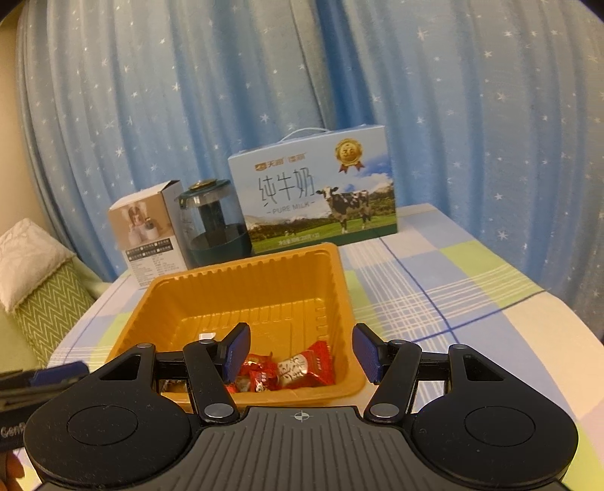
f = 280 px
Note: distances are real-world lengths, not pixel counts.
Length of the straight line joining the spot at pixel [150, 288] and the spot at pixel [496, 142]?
79.8 cm

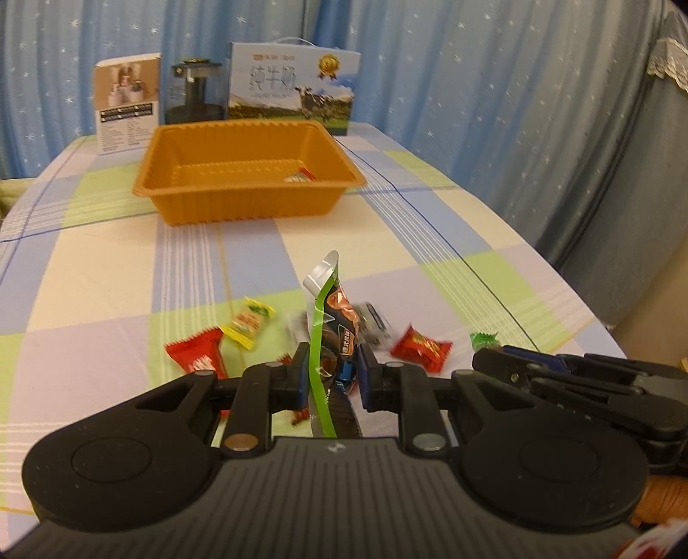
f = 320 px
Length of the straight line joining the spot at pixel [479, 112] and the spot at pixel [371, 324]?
95.0 cm

